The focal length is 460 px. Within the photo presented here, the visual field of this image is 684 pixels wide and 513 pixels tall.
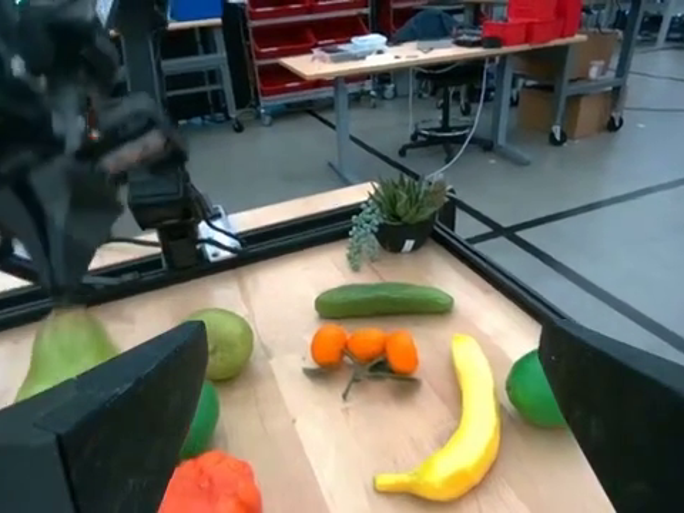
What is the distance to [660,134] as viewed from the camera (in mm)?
3391

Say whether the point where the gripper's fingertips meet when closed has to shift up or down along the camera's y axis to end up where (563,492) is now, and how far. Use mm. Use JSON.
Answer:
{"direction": "down", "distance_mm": 166}

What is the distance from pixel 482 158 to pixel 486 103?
50.1 centimetres

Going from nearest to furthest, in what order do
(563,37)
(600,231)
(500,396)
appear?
1. (500,396)
2. (600,231)
3. (563,37)

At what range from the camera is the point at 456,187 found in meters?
2.86

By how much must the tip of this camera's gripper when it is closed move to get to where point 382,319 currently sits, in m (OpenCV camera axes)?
(0.041, 0.057, 0.444)

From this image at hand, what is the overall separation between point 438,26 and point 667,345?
239.8 cm

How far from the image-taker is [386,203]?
63.2 centimetres

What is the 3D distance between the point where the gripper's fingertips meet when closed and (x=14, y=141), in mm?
284

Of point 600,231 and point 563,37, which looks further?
point 563,37

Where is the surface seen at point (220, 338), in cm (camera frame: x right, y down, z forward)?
(-12.3, 8.3, 45.9)

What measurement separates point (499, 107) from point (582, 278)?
162.3cm

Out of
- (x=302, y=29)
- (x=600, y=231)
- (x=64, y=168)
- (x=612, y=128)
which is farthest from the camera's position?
(x=302, y=29)

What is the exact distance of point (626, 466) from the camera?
81 millimetres

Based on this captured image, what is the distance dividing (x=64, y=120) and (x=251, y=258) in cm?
39.3

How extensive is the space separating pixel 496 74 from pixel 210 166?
2124mm

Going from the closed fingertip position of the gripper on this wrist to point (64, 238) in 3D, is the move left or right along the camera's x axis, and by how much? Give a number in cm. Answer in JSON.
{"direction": "left", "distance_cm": 17.0}

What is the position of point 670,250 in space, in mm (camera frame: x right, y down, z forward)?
(1509, -29, 2140)

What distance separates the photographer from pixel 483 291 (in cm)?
58.7

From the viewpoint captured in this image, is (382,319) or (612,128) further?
(612,128)

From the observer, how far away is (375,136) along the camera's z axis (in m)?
3.77

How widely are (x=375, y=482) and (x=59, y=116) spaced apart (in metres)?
0.36

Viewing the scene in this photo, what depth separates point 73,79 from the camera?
347 mm

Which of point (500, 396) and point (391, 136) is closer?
point (500, 396)

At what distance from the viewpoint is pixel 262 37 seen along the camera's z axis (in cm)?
401.2

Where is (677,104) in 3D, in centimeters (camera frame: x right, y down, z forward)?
(284.5, -128.8, 395.3)

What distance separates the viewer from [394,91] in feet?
15.06
